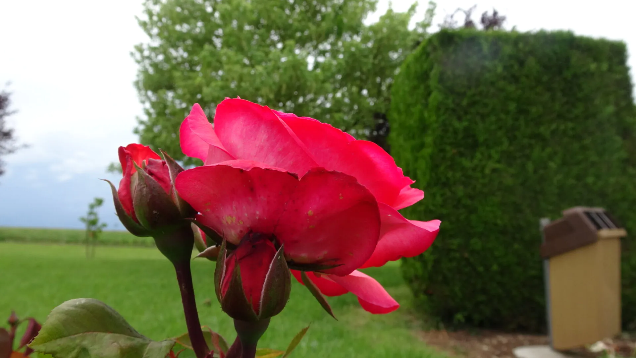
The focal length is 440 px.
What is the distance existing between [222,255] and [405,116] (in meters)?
4.98

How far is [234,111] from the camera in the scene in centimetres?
33

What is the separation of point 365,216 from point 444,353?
3995mm

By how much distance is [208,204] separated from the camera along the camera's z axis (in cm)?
32

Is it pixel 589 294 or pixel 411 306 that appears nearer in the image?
pixel 589 294

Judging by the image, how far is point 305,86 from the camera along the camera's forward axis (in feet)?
28.5

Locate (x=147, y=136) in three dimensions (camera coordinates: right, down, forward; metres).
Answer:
(-3.64, -0.90, 9.40)

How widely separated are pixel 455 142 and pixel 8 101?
1845 centimetres

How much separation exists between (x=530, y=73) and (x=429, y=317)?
285cm

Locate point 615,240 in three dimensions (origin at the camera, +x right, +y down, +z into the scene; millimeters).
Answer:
(2676, 555, 3949)

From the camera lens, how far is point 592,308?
3.76 meters

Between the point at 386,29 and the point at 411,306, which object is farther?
the point at 386,29

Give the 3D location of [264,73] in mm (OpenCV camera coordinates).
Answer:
(-983, -1951, 8133)

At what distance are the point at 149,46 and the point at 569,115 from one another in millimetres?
9914

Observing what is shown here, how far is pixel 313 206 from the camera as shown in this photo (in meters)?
0.31

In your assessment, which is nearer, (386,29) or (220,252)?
(220,252)

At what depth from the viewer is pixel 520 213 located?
4.46 meters

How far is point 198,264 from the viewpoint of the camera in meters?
9.84

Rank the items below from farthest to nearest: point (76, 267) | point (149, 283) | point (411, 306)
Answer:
point (76, 267) → point (149, 283) → point (411, 306)

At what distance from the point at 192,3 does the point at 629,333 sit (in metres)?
10.5

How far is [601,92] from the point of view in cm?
471

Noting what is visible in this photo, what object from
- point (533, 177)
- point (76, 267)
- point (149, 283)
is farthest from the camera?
point (76, 267)

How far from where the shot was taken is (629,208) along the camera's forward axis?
459 cm
